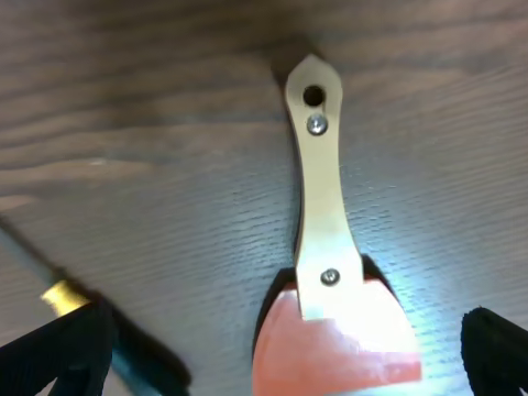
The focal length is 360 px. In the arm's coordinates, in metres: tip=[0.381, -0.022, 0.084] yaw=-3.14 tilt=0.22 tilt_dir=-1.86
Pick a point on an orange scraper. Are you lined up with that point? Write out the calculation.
Orange scraper: pixel (336, 347)
Where the gripper would land: (277, 220)
Gap right in the picture ~ 0.032 m
Gap up in the picture ~ -0.068 m
Picture right, in the arm's axes = (cos(yaw), sin(yaw)) = (cos(-3.14), sin(-3.14)) = (-1.000, -0.002)
Picture up, in the arm's axes = (-sin(yaw), cos(yaw)) = (0.002, -1.000)
Move = gap right * picture right + gap up * picture up = 0.032 * (-1.000, -0.002) + (-0.068) * (0.002, -1.000) = (-0.032, 0.068) m
Goal = tip + move = (0.381, -0.022) + (-0.032, 0.068) = (0.349, 0.046) m
Distance to move = sqrt((-0.032)**2 + 0.068**2) = 0.075 m
Lined up (within 0.02 m)? 0.075 >= 0.02, so no
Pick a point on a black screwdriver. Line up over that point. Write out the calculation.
Black screwdriver: pixel (150, 369)
Where the gripper would land: (277, 220)
Gap right in the picture ~ -0.068 m
Gap up in the picture ~ -0.079 m
Picture right, in the arm's axes = (cos(yaw), sin(yaw)) = (cos(-3.14), sin(-3.14)) = (-1.000, -0.002)
Picture up, in the arm's axes = (-sin(yaw), cos(yaw)) = (0.002, -1.000)
Move = gap right * picture right + gap up * picture up = -0.068 * (-1.000, -0.002) + (-0.079) * (0.002, -1.000) = (0.068, 0.079) m
Goal = tip + move = (0.381, -0.022) + (0.068, 0.079) = (0.449, 0.057) m
Distance to move = sqrt(0.068**2 + 0.079**2) = 0.104 m
Lined up to begin with (within 0.02 m)? 0.104 >= 0.02, so no
